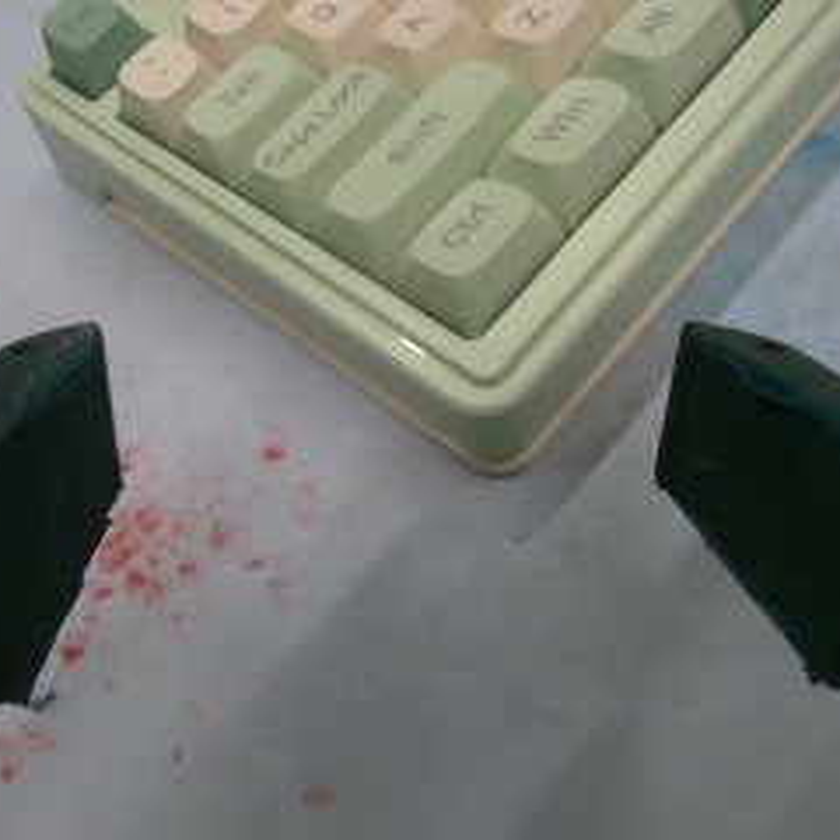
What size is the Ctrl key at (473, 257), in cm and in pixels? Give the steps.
Real span ≈ 2.2 cm
Edges: (427, 311), (527, 194)
Apparent span = √((527 - 427)² + (311 - 194)²) = 154 px
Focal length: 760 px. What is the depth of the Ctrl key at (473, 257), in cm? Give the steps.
Depth = focal length · real span / apparent span = 760 · 2.2 / 154 = 10.9 cm
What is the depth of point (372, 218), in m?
0.118
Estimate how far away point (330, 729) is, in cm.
11.6
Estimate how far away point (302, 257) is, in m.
0.128
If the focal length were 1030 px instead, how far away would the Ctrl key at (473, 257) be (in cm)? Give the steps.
Depth = focal length · real span / apparent span = 1030 · 2.2 / 154 = 14.7 cm
